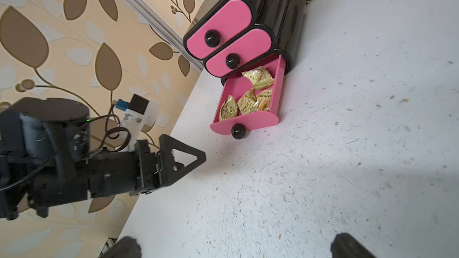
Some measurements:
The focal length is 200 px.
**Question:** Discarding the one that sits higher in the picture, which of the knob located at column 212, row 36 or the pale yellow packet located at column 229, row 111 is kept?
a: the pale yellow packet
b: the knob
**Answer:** a

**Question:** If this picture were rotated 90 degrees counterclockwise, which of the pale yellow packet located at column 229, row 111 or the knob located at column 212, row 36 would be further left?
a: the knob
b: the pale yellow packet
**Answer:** a

